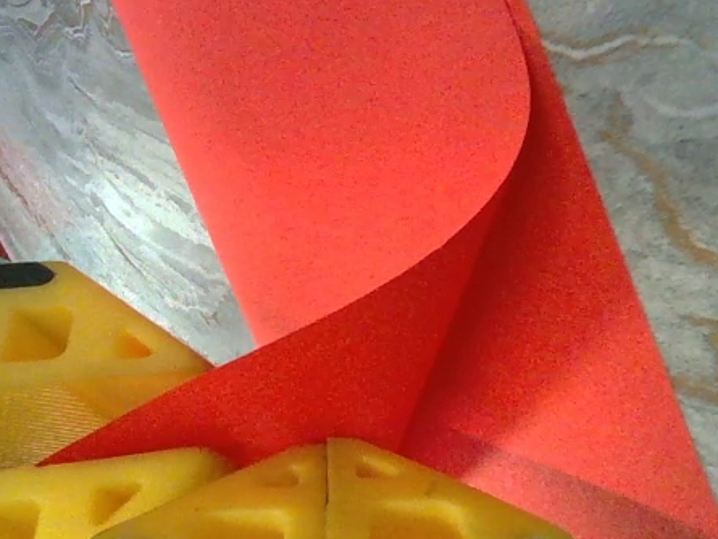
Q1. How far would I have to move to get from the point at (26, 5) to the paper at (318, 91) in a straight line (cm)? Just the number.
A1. 15.4

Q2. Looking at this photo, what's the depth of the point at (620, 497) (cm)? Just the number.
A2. 8.3

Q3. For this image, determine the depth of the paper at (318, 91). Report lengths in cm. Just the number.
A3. 9.7

